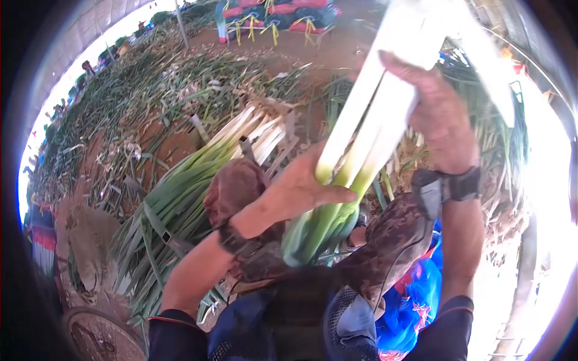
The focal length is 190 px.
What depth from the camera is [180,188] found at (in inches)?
19.44

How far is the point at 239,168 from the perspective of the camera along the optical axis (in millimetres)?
421

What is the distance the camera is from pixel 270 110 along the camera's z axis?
2.609 ft

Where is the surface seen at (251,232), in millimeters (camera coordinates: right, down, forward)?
(-68, 65, 235)

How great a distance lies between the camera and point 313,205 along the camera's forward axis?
0.23 m

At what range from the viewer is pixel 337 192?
0.799 feet

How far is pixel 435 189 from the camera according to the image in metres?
0.17

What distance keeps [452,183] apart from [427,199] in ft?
0.13

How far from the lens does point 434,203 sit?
0.18 metres

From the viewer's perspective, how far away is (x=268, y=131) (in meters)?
0.76

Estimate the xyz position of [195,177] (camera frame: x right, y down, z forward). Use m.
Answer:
(-0.359, -0.020, 0.551)

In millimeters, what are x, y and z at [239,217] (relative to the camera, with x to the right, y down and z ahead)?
(-82, 44, 231)

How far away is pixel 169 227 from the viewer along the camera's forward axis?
17.36 inches
